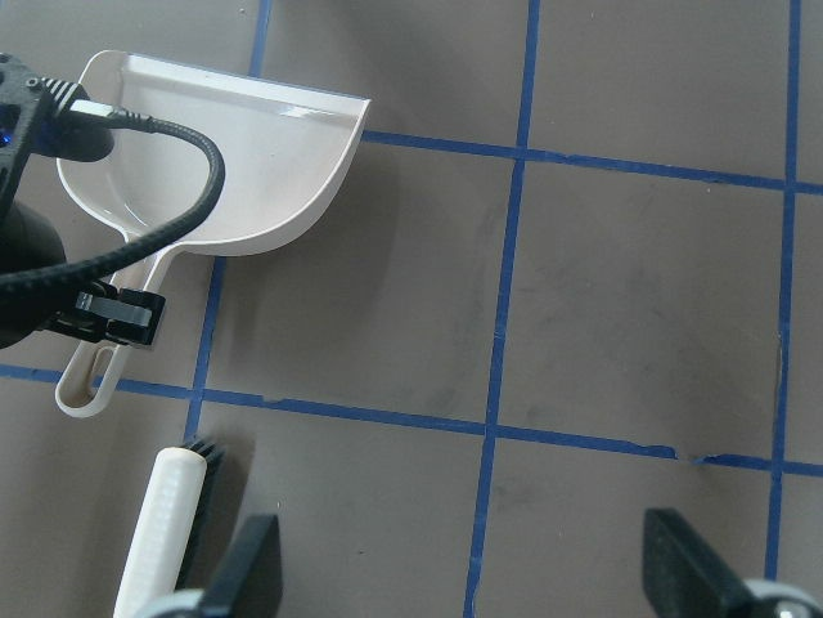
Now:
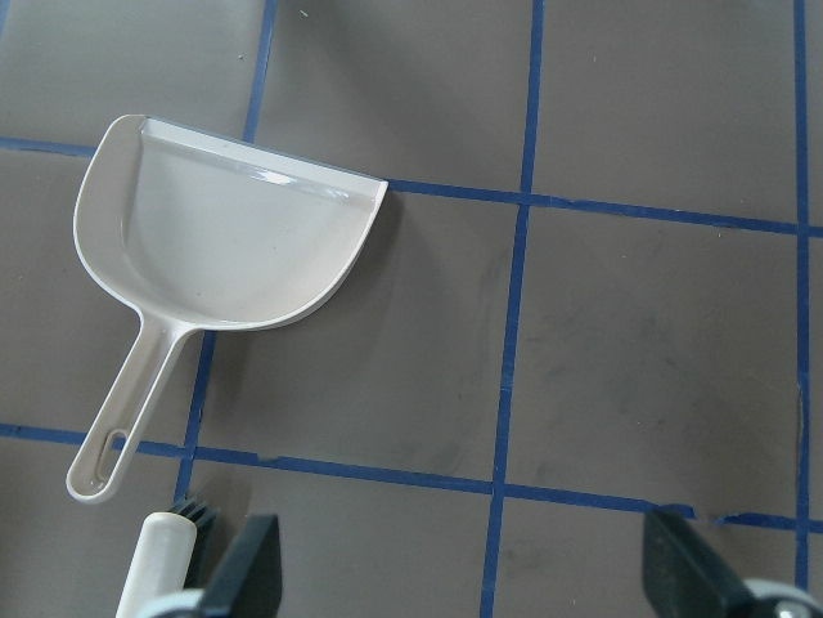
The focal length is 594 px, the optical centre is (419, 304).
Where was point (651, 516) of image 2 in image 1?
on the gripper
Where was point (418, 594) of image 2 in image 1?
[414, 526]
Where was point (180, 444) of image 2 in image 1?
[189, 387]
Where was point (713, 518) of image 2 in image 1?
[692, 458]
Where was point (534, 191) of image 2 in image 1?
[530, 146]
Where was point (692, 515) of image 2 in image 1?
[673, 456]
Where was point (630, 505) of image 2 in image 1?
[615, 446]
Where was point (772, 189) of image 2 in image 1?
[761, 146]
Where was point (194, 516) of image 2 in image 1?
[204, 452]
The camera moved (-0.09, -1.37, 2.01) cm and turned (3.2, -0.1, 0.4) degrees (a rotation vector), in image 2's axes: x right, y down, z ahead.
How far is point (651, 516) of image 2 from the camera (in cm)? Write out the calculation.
Same point in image 1: it moves with the camera, so can't triangulate
Depth ~ 14.2 cm
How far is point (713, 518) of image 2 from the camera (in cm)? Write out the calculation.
Same point in image 1: (692, 458)
Lens distortion: small
With the camera's turn undone = (692, 458) rotated by (-3.2, 0.1, -0.4) degrees = (699, 492)
Parallax in y = 492 - 518 = -26 px
Pixels from centre = 492 - 304 = 188 px
Depth = (focal length * move down - pixels from centre * move ahead) / parallax = (594 * (-1.37) - 188 * 2.01) / (-26) = (-813.78 - 377.88) / (-26) = -1191.66 / (-26) = 45.8 cm
